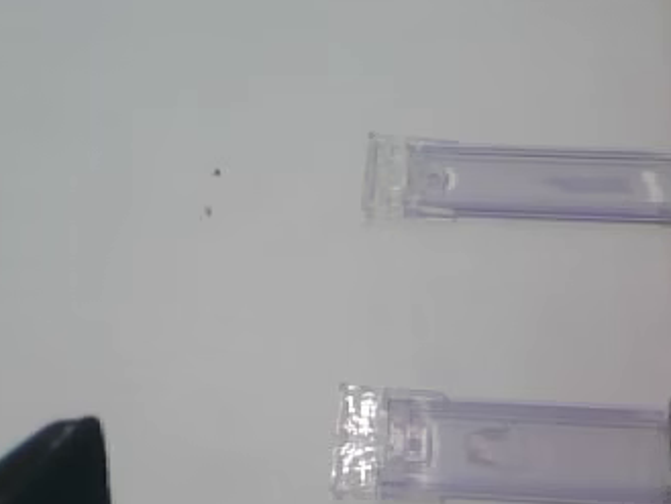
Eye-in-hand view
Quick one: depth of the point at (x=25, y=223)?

37.6 centimetres

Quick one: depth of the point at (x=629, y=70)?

39.9 centimetres

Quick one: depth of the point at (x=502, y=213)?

36.4 centimetres

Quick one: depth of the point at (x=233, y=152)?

38.9 centimetres

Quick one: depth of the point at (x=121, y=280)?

35.9 centimetres

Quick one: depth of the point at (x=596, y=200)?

36.1 centimetres

